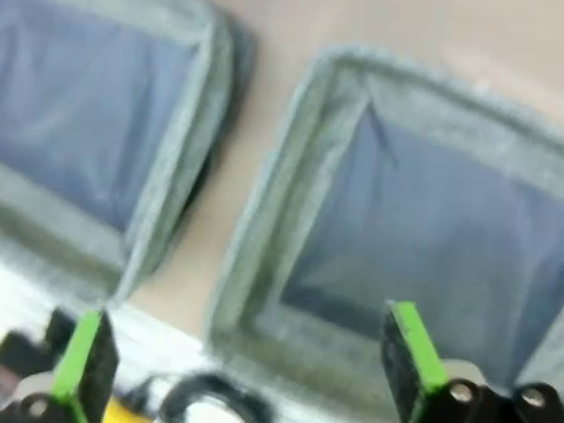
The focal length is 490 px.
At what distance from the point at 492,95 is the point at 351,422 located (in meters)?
0.217

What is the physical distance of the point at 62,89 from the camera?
1.219ft

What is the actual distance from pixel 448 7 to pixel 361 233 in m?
0.175

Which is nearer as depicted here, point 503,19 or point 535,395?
point 535,395

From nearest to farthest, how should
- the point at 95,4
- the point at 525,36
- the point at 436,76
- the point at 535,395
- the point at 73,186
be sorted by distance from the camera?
the point at 535,395 → the point at 436,76 → the point at 525,36 → the point at 95,4 → the point at 73,186

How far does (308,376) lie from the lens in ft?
1.112

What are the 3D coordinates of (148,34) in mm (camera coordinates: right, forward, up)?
(-101, 348, 136)

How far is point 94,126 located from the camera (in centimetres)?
37.2

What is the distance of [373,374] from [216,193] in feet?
0.604

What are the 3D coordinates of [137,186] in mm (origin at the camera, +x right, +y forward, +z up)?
(-113, 372, 19)

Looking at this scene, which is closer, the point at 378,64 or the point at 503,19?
the point at 378,64

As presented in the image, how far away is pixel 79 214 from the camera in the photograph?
0.386 meters

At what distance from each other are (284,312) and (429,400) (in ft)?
0.886

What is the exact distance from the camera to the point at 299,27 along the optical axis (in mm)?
339

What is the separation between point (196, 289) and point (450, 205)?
0.206 m

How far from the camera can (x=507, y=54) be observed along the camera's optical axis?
0.317m

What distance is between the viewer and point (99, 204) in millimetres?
383

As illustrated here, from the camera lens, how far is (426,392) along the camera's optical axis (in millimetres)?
99

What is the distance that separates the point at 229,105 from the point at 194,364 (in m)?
0.319

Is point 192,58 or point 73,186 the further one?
point 73,186

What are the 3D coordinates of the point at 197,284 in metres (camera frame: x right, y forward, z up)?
(-0.067, 0.387, -0.059)

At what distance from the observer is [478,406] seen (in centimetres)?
9.5

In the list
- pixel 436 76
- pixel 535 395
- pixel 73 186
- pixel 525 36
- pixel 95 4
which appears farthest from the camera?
pixel 73 186
